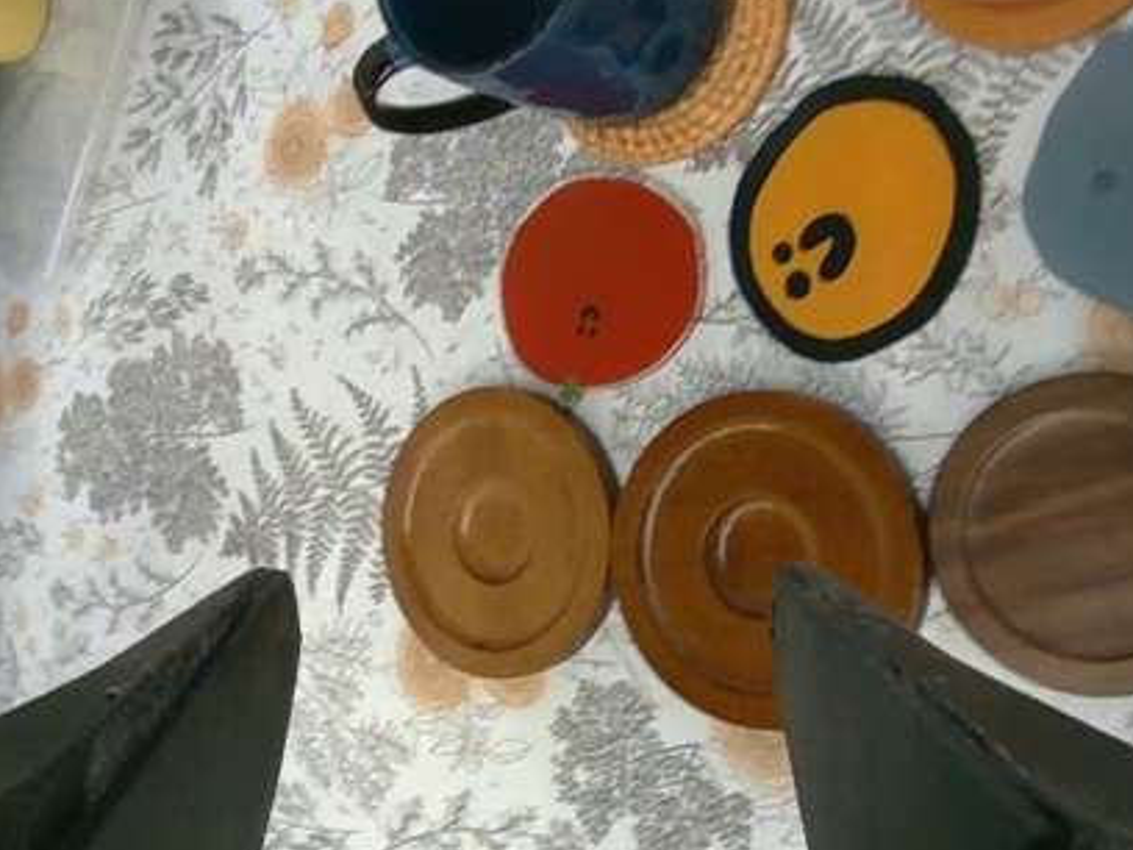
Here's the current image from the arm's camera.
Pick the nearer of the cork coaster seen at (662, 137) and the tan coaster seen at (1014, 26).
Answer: the tan coaster
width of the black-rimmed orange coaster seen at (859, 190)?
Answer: 3.3 inches
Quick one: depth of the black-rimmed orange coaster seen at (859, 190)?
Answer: 14.9 inches
